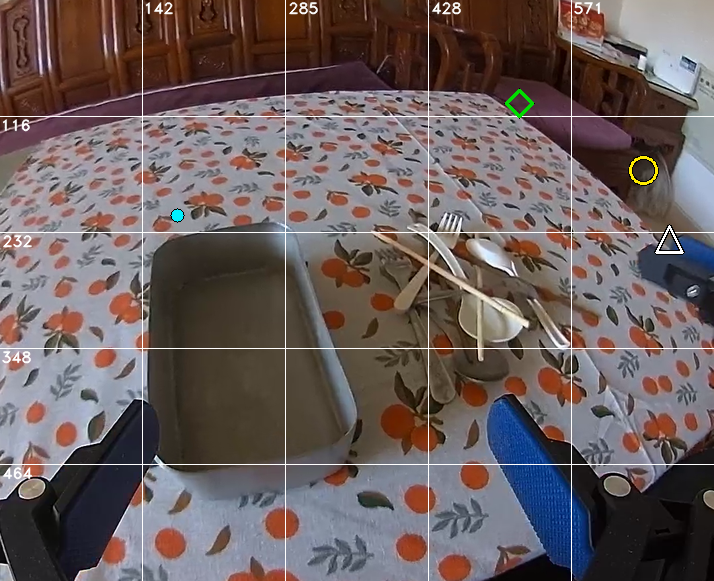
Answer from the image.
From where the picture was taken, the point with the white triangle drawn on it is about 138.9 cm away.
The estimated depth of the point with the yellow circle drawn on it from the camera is 142.5 cm.
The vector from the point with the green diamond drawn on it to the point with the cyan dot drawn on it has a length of 105.6 cm.
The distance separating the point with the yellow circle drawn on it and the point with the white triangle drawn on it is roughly 31.7 cm.
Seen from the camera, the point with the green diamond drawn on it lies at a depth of 106.1 cm.
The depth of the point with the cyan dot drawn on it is 43.1 cm.
